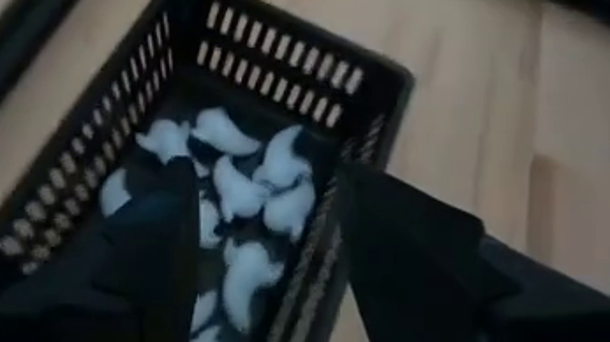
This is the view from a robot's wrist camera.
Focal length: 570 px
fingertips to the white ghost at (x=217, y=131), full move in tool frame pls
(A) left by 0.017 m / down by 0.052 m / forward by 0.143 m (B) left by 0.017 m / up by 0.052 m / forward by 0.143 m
A

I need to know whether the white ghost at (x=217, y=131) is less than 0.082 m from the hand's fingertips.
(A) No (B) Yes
A

